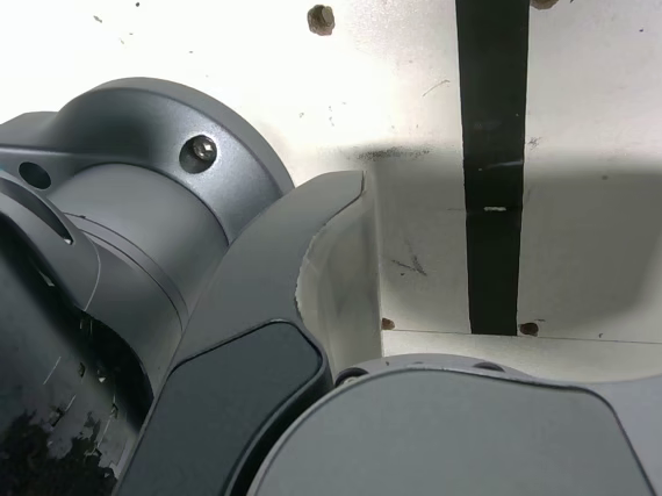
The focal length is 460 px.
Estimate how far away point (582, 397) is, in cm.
5.4
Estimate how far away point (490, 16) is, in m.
0.128
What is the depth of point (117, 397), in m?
0.120
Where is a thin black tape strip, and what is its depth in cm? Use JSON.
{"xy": [493, 135], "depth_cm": 14.9}
